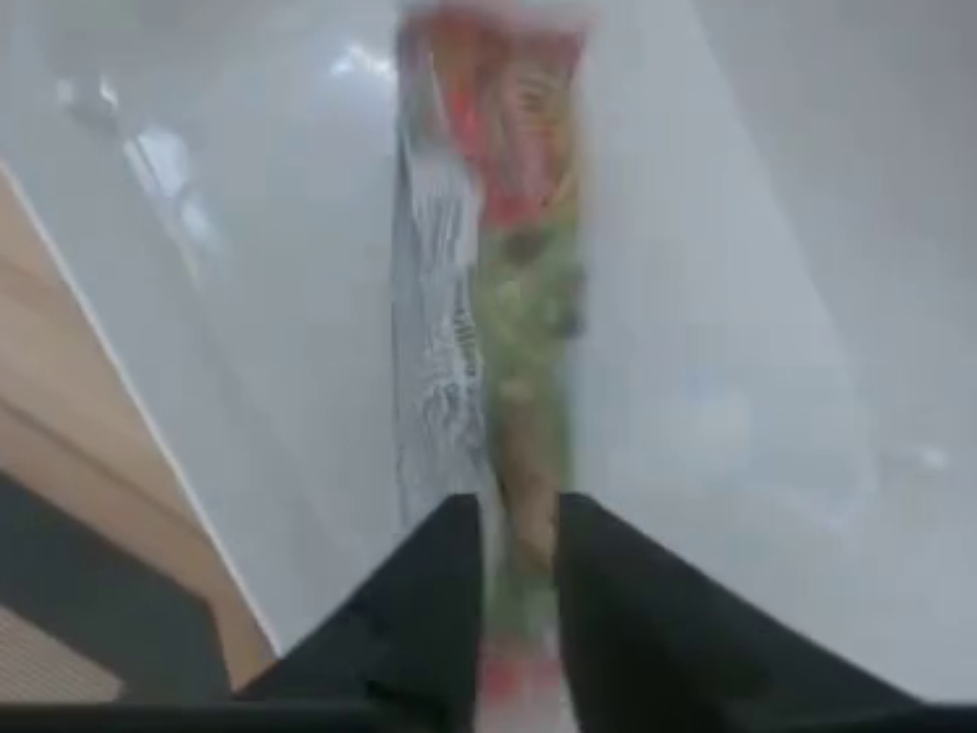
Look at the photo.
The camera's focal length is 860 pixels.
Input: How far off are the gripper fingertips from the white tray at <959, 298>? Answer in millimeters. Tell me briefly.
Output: About 95 mm from the white tray at <959, 298>.
